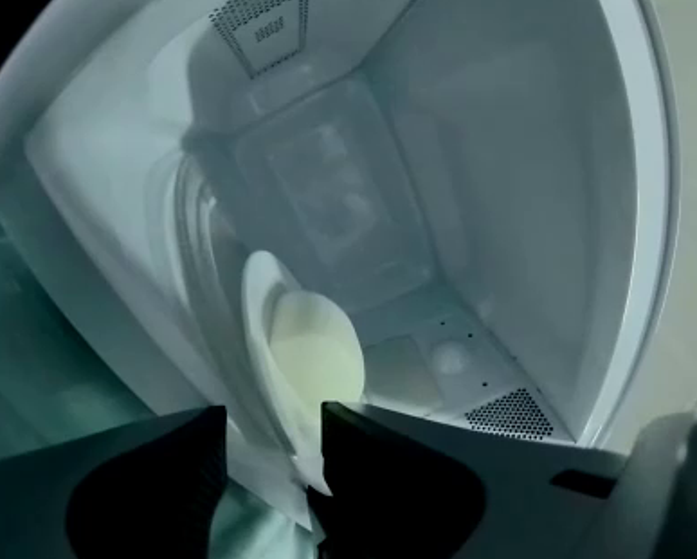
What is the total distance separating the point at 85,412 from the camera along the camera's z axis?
65 millimetres

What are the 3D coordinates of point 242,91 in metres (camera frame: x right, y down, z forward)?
(-0.084, -0.168, 0.199)

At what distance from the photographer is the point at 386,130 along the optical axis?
28.8 cm

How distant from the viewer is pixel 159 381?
80 millimetres

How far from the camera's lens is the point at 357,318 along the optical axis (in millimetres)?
358

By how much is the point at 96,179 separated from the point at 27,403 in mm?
82

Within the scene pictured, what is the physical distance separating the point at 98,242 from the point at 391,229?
1.011 ft

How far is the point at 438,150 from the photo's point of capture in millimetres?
248

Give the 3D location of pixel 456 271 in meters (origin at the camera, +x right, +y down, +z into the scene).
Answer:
(0.125, -0.009, 0.323)

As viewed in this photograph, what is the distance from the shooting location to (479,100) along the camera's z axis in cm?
16.5

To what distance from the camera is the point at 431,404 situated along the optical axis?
0.23m

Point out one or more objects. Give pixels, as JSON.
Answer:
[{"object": "round white plate", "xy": [262, 336]}]

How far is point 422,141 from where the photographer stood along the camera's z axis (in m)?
0.26

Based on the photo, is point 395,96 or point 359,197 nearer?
point 395,96

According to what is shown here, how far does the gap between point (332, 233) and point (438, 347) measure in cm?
17.1

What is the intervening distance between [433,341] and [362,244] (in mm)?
136

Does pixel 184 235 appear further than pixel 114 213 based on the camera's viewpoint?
Yes

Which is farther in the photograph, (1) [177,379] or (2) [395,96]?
(2) [395,96]
